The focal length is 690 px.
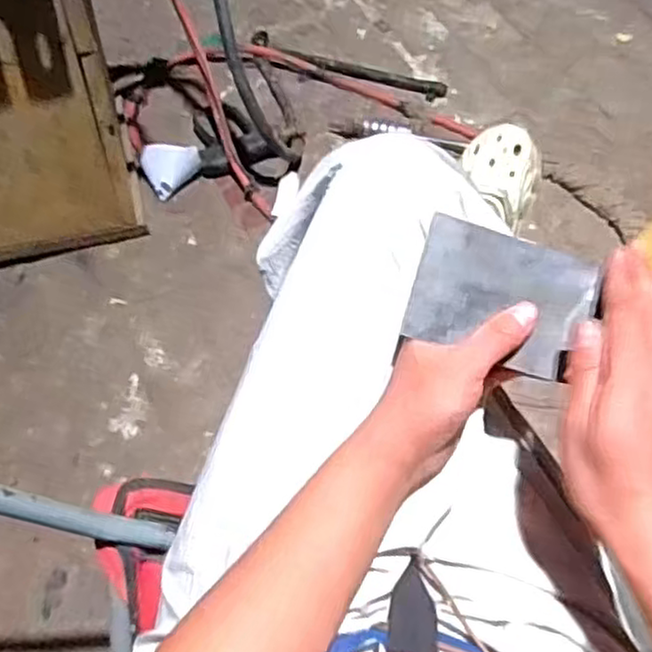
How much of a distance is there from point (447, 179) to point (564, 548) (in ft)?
0.873

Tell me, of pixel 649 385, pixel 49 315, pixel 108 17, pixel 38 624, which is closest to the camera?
pixel 649 385

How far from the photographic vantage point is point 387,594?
0.423 meters

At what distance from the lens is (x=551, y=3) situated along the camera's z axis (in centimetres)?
153.6

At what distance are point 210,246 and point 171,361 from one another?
23.6 cm

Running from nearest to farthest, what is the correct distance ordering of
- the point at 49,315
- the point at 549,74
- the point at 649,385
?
the point at 649,385, the point at 49,315, the point at 549,74

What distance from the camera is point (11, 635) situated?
2.896ft

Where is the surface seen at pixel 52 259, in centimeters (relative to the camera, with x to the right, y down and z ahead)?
(-47.7, -11.5, 121.3)

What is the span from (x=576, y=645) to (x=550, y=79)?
123.4cm

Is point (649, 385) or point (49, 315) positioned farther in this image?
point (49, 315)

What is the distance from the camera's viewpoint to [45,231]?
1181 mm

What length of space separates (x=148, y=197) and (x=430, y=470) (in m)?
0.995

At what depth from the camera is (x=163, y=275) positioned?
1.205 metres

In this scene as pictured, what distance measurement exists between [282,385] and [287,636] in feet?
0.532

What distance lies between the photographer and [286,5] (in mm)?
1588

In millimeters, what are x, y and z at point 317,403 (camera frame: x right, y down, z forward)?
(-6, 52, 460)

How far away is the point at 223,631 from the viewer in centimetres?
35.8

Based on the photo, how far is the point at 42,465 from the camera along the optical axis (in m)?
1.003

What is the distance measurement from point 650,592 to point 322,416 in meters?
0.211

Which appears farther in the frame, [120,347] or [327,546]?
[120,347]

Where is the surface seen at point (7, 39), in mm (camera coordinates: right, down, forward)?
(-411, -370, 896)

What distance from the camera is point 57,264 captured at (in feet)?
3.970

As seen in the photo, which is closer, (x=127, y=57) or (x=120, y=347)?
(x=120, y=347)
